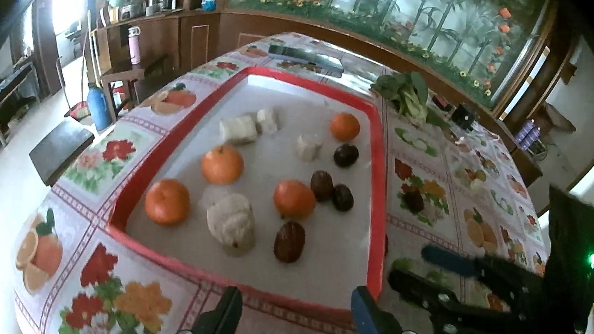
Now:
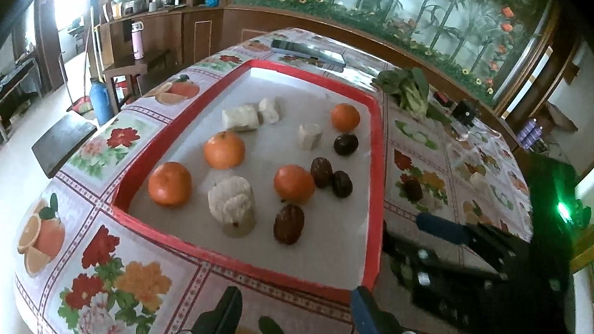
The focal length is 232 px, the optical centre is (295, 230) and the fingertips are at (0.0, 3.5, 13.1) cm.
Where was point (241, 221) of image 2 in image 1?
[241, 241]
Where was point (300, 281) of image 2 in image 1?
[302, 299]
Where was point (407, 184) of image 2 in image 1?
[408, 194]
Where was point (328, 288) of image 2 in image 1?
[330, 306]
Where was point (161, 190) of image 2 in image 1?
[158, 209]
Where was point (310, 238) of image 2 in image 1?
[311, 256]
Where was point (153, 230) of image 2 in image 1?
[151, 250]
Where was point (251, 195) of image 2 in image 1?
[250, 213]
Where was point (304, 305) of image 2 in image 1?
[306, 324]
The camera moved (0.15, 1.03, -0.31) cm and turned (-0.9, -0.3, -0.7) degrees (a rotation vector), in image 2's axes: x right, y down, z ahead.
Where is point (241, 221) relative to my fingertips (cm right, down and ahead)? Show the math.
Match in image 1: (241, 241)
Lens distortion: small
Corrected for the turn = (241, 241) rotated by (0.9, 0.3, 0.7) degrees = (242, 237)
Parallax in y = 237 - 221 = 16 px
Pixels from centre = 237 - 230 = 7 px
Depth = (focal length * move down - pixels from centre * move ahead) / parallax = (232 * 1.03 - 7 * (-0.31)) / 16 = (238.96 - (-2.17)) / 16 = 241.13 / 16 = 15.1 cm
Right of the camera = (x - centre x) * depth / focal length = (241 - 295) * 15.1 / 232 = -3.5 cm
Down from the camera = (y - centre y) * depth / focal length = (221 - 230) * 15.1 / 232 = -0.6 cm
From the fingertips = (right, down, depth) - fingertips = (-3.5, -0.6, 15.1) - (0.0, 3.5, 13.1) = (-3.5, -4.1, 2.0) cm
Would the fingertips close on that exact spot? no
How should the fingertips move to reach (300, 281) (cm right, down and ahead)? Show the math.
Match in image 1: (302, 299)
Lens distortion: too large to triangulate
Depth ~ 13.7 cm
Right of the camera = (x - centre x) * depth / focal length = (300 - 295) * 13.7 / 232 = 0.3 cm
Down from the camera = (y - centre y) * depth / focal length = (281 - 230) * 13.7 / 232 = 3.0 cm
From the fingertips = (right, down, depth) - fingertips = (0.3, 3.0, 13.7) - (0.0, 3.5, 13.1) = (0.3, -0.5, 0.6) cm
Would the fingertips close on that exact spot? maybe
